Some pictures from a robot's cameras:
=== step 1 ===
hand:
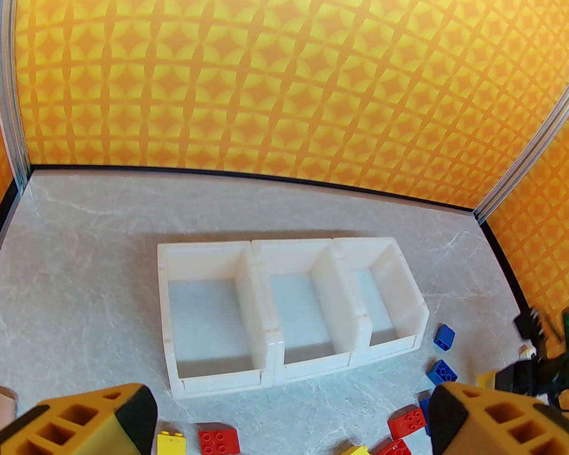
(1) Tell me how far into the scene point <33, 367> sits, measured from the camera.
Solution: 27.6 cm
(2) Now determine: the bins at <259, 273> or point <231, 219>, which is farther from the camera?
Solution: point <231, 219>
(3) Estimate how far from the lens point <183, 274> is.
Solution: 42.0 cm
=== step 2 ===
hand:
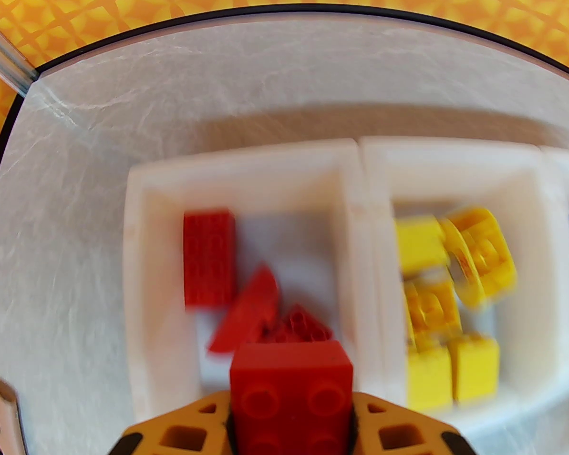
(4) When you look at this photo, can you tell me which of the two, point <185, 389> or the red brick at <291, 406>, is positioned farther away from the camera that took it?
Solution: point <185, 389>
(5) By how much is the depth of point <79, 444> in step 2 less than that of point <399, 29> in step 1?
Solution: 24.1 cm
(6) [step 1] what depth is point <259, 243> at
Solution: 41.7 cm
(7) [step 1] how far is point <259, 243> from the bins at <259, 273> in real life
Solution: 4.6 cm
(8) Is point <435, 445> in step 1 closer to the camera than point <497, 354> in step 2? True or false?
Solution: true
